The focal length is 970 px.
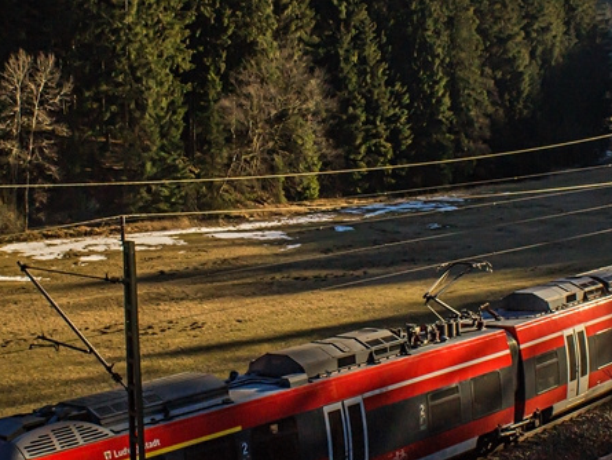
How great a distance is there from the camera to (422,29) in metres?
79.7

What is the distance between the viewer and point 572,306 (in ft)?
80.0

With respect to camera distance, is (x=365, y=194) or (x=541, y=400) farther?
(x=365, y=194)

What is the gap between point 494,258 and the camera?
5259 centimetres

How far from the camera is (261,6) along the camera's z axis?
67207 millimetres

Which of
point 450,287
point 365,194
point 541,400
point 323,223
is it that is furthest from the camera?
point 365,194

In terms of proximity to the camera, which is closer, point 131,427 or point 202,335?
point 131,427

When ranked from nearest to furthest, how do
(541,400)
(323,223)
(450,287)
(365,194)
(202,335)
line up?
(541,400) < (202,335) < (450,287) < (323,223) < (365,194)

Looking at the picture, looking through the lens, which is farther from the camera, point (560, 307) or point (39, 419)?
point (560, 307)

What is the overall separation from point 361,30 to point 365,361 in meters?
59.1

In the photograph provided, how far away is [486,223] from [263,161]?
1514 centimetres

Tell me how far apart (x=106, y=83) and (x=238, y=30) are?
1222 centimetres

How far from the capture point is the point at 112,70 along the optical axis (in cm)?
5902

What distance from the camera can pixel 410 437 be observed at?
758 inches

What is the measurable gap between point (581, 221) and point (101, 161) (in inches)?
1275

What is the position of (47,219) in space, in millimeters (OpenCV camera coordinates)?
(-15647, -623, 58591)

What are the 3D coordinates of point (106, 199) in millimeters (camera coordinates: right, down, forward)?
(-12506, -1939, 60730)

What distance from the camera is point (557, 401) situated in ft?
77.3

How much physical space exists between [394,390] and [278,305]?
2338cm

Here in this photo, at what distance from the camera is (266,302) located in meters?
42.6

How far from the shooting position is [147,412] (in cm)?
1543

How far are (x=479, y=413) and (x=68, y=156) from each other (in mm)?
42994

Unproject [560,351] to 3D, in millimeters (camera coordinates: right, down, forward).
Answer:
(6163, 2949, 23431)
